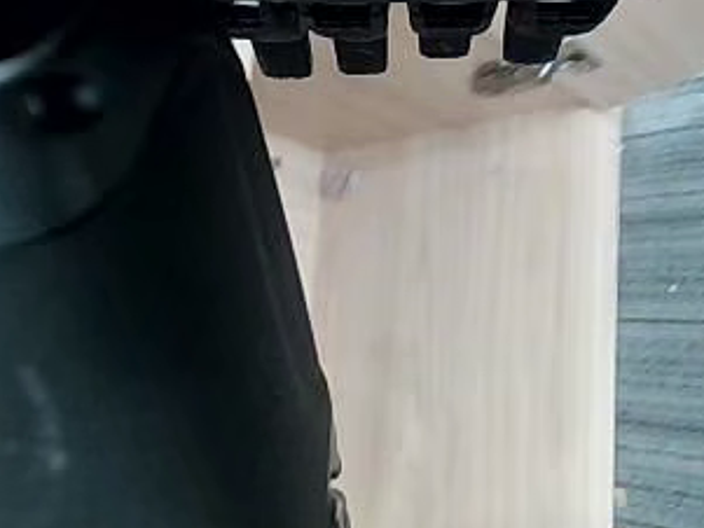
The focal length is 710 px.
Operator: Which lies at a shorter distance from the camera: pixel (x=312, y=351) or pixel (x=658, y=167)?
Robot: Pixel (x=312, y=351).
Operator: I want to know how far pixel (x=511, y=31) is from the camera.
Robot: 12.0 centimetres.
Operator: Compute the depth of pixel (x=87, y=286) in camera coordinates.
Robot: 5.1 centimetres.
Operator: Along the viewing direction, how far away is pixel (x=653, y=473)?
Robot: 62.9 centimetres.
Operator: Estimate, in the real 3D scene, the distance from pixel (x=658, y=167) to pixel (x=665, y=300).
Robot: 13.3 centimetres.
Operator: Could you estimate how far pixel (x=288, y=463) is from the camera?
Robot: 6.7 centimetres.
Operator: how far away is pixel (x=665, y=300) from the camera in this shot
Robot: 64.4 centimetres.
